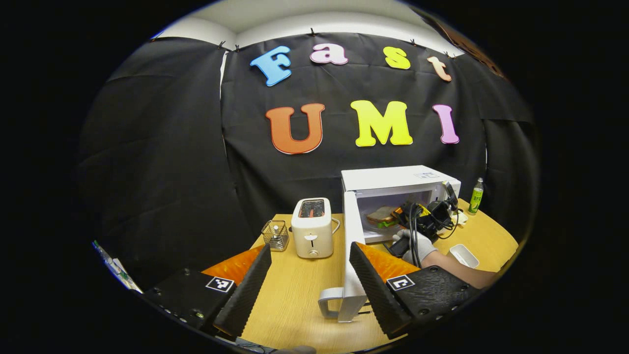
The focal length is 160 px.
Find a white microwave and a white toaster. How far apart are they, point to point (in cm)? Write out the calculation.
White microwave: pixel (397, 179), depth ≈ 46.1 cm
White toaster: pixel (312, 228), depth ≈ 40.5 cm
Offset in the image plane ≈ 31.9 cm
Depth offset = 46.1 − 40.5 = 5.6 cm
Distance = √(offset in the image plane² + depth offset²) = √(31.9² + 5.6²) = 32.4 cm
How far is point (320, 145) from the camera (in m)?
0.78
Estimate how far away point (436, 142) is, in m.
0.70
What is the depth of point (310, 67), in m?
0.67
